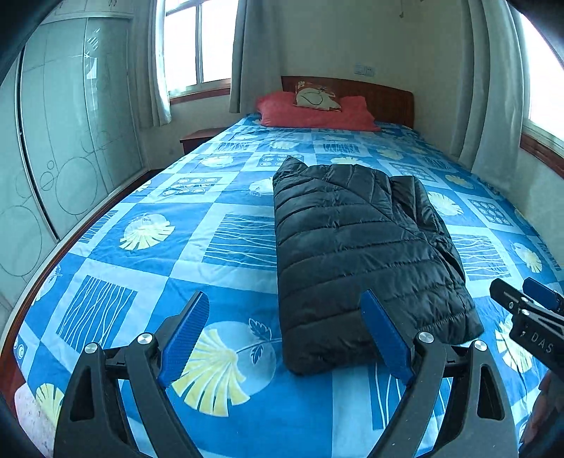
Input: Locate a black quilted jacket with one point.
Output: (359, 254)
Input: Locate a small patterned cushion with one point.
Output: (317, 96)
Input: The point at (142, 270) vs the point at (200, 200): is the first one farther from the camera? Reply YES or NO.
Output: NO
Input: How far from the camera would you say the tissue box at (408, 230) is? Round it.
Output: I can't tell, because I don't see any tissue box.
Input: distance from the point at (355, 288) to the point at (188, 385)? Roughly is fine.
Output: around 181 millimetres
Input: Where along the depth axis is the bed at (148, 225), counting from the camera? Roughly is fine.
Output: around 350 millimetres
